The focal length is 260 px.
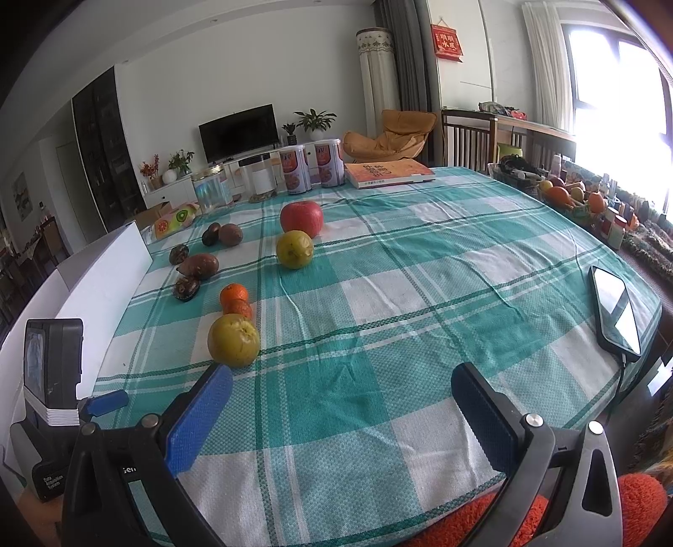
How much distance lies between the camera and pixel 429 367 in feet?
0.655

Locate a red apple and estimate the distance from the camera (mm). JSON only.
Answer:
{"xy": [301, 218], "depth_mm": 372}

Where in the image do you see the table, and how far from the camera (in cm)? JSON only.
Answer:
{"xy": [420, 269], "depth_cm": 30.8}

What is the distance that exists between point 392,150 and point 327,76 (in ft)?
4.834

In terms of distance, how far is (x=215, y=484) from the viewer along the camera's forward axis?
133 mm

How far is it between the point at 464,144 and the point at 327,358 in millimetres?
2420

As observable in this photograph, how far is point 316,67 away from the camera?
210.9 cm

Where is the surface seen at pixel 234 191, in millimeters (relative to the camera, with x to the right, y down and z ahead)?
(-273, -251, 589)

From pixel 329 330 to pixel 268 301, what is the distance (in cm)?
9.0

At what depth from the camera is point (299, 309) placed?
0.908ft

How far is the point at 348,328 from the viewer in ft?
0.807

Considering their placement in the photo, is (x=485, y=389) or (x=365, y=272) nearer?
(x=485, y=389)

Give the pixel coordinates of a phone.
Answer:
[616, 309]

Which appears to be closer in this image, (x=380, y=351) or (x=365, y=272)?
(x=380, y=351)

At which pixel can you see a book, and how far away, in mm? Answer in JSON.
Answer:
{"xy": [389, 171], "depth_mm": 596}

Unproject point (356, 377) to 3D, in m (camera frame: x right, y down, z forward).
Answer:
(0.013, 0.072, 0.203)

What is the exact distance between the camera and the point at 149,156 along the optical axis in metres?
2.171

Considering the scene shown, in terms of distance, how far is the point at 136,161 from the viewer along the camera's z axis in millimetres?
2072

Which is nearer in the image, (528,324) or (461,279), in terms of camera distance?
(528,324)

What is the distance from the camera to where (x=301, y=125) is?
2.471m

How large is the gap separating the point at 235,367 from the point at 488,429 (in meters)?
0.200
